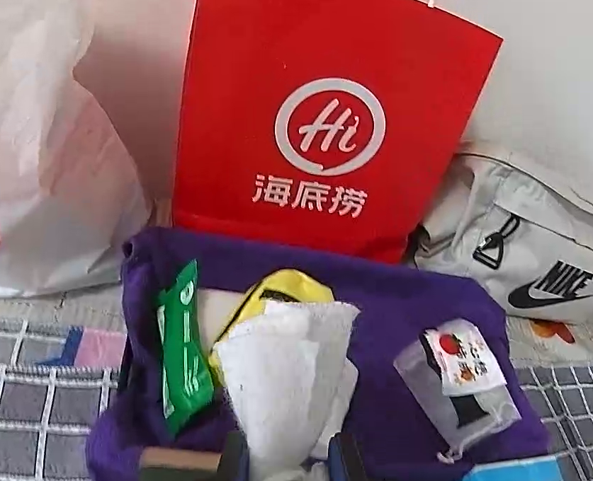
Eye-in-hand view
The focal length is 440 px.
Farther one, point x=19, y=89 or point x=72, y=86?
Probably point x=72, y=86.

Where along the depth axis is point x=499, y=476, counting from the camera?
About 23.8 centimetres.

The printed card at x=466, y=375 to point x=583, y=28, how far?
approx 43.8 centimetres

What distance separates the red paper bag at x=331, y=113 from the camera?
It's about 32.3 centimetres away.

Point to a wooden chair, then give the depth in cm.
I don't see a wooden chair.

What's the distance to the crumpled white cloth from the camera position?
11.7 centimetres or so.

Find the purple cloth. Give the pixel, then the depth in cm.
x=402, y=311, 41.5 centimetres

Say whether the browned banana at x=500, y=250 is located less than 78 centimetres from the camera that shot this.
I can't tell, because I don't see any browned banana.

